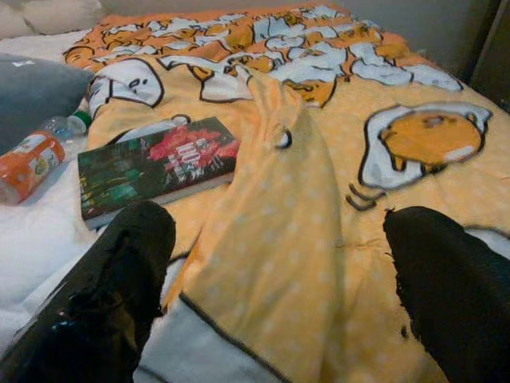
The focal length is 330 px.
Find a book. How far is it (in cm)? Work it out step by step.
Pixel: (154, 163)
Edge pixels: (81, 193), (236, 141)
Span in the image = √((236 − 81)² + (193 − 141)²) = 163 px
Real span ≈ 19.4 cm
Distance from the camera = focal length × real span / span in the image = 330 × 19.4 / 163 = 39.3 cm
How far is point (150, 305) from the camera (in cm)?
7.7
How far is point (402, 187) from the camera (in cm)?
36.3
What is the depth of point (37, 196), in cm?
42.3
